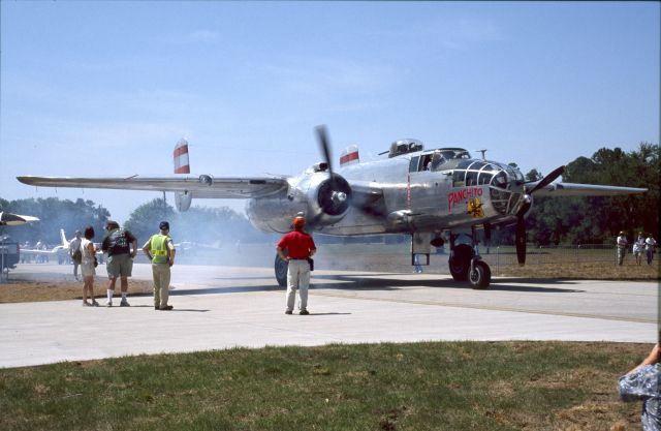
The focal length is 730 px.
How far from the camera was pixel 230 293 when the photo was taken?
23.2m

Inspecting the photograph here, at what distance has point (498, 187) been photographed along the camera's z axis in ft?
69.4

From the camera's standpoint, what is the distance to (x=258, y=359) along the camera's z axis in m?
9.41

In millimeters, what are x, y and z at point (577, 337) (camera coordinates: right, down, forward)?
(3796, 1870, 11141)

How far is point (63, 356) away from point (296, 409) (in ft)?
14.8

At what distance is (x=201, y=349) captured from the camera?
414 inches

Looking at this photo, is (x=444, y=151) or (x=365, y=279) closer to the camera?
(x=444, y=151)

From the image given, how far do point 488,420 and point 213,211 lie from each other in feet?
200

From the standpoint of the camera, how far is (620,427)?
647 cm

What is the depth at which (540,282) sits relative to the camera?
25.6m

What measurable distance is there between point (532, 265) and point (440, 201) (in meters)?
17.3

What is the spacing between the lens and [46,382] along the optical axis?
830 cm

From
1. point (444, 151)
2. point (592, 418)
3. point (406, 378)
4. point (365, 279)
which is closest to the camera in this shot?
point (592, 418)

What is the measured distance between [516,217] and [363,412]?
15786mm

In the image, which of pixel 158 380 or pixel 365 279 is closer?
pixel 158 380

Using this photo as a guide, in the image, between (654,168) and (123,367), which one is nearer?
(654,168)

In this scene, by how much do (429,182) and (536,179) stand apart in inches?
142

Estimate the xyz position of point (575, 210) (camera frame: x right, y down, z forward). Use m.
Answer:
(4.85, -0.10, 14.37)

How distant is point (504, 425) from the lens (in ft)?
21.7

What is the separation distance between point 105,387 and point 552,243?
4342 cm

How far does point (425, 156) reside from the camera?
2383 cm

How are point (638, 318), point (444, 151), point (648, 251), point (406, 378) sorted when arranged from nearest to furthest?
point (406, 378) → point (638, 318) → point (444, 151) → point (648, 251)

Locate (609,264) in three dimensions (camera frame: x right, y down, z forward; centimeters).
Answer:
(1496, 260, 3888)
